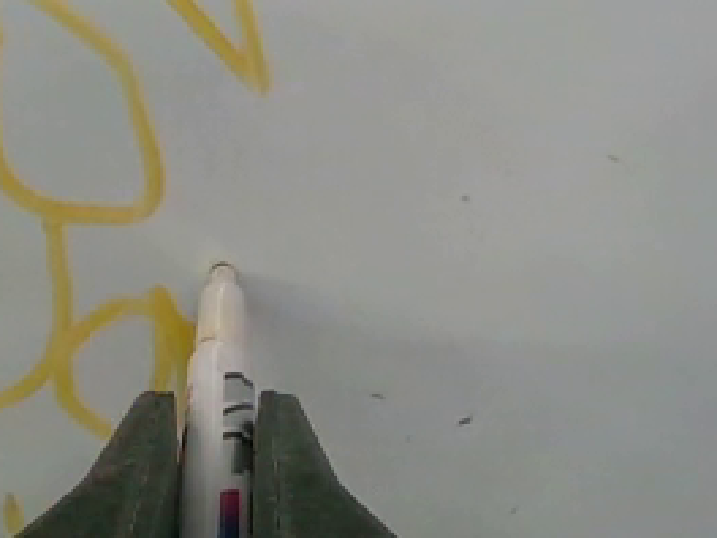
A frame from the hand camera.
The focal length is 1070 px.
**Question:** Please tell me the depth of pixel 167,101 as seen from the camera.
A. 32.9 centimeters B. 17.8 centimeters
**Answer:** B

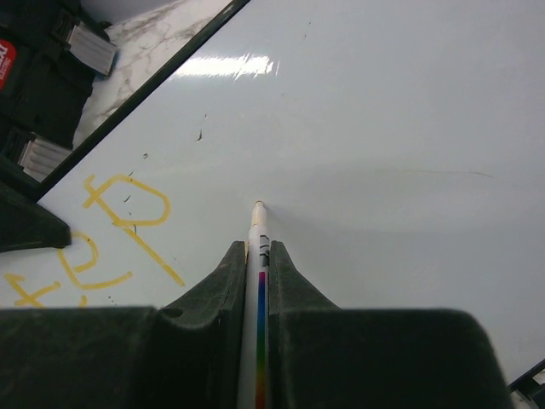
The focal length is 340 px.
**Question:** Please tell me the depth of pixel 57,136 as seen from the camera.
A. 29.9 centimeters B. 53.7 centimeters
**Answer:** B

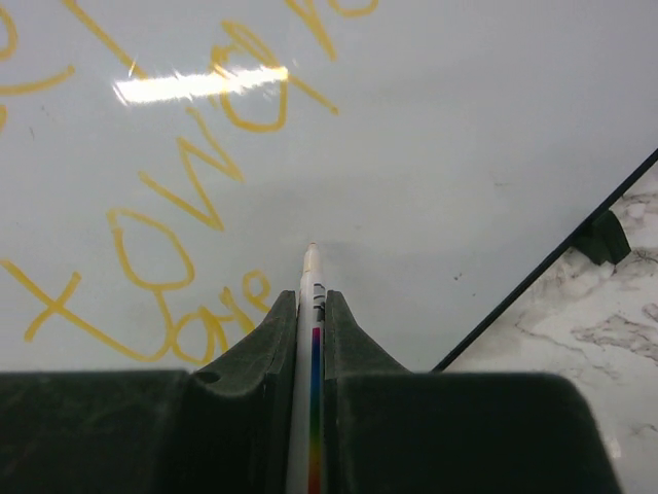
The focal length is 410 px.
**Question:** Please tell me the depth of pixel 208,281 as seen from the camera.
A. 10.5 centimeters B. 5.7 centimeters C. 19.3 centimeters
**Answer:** C

